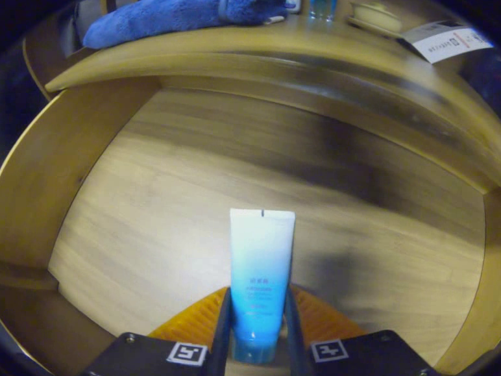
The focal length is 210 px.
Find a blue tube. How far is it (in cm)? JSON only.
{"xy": [261, 273], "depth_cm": 12.1}
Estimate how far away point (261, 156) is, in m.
0.179
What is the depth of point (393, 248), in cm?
15.7
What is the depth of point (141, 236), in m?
0.159
